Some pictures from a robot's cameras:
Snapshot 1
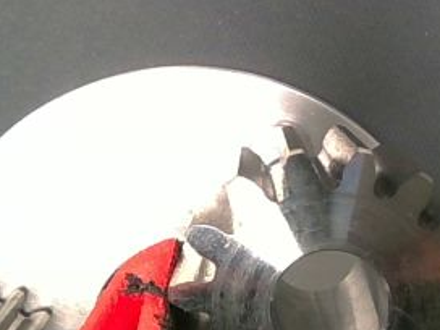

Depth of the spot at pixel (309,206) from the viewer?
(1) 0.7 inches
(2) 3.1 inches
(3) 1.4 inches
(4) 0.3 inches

2

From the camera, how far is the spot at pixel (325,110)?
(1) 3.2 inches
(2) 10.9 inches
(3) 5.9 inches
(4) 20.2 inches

3

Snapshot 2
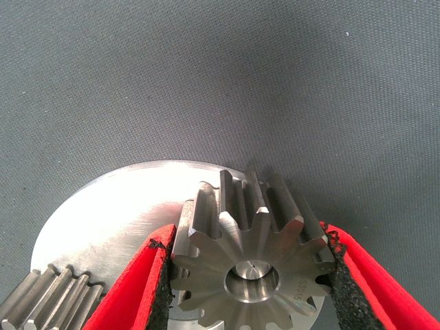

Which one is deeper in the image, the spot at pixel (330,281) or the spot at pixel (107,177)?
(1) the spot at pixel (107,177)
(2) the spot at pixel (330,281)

1

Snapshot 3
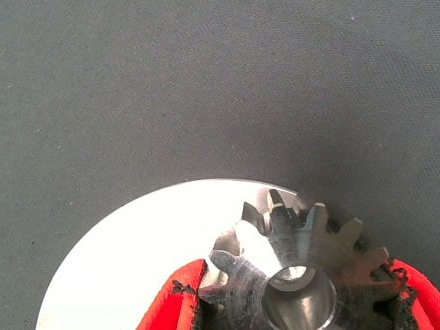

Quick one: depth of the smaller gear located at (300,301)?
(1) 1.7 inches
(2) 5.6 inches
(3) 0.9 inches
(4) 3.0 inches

4

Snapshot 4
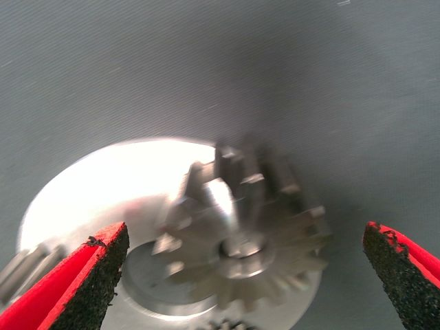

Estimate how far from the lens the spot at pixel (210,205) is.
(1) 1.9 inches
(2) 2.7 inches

2

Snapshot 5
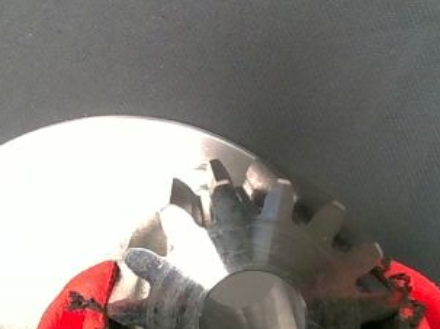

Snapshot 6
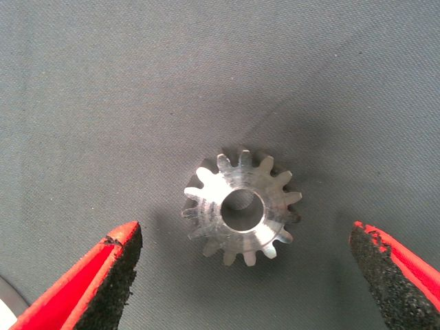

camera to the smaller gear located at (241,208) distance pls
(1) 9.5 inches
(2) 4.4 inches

2

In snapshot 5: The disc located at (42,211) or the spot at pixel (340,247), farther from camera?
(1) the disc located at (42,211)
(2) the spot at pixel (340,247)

1

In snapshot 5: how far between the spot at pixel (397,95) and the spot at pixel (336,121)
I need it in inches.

0.7 inches

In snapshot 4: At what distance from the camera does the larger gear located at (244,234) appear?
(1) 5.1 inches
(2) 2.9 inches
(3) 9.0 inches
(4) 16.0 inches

2

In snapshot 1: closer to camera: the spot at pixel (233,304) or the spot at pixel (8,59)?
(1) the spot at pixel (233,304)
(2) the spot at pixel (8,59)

1

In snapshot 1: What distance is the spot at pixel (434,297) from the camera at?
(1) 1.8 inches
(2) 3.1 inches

2

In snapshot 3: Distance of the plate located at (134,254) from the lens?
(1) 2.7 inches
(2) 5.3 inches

2

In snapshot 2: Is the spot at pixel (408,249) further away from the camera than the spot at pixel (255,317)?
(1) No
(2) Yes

2

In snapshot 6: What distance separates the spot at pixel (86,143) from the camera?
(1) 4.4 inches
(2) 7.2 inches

1

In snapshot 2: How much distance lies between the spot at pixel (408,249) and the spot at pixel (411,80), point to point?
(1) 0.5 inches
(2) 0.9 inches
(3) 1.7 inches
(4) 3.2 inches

4

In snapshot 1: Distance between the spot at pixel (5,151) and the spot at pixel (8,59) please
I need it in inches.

0.9 inches

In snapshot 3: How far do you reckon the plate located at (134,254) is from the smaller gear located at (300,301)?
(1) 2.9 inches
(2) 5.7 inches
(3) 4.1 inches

1

